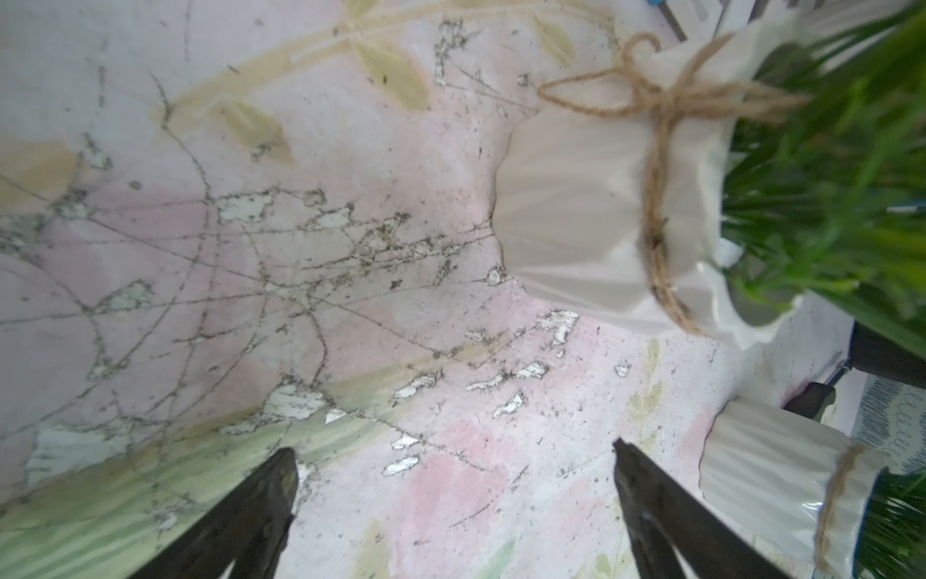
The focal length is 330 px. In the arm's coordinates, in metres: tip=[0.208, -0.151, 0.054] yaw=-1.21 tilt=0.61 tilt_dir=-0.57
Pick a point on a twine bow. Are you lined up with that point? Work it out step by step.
Twine bow: pixel (656, 165)
Going straight down, the gripper lands at: (406, 404)
Offset right in the picture ≈ 0.041 m
Offset up in the picture ≈ 0.078 m
Picture right, in the arm's axes = (cos(yaw), sin(yaw)) = (cos(-1.21), sin(-1.21)) = (0.353, -0.936)
Picture up, in the arm's axes = (-sin(yaw), cos(yaw)) = (0.936, 0.353)
Move = offset right × picture right + offset up × picture up = 0.041 × (0.353, -0.936) + 0.078 × (0.936, 0.353) = (0.087, -0.011) m
Goal = tip + move = (0.208, -0.151) + (0.087, -0.011) = (0.295, -0.162) m
Distance to move = √(0.087² + (-0.011)²) = 0.088 m
Lined up (within 0.02 m)? 0.088 ≥ 0.02, so no
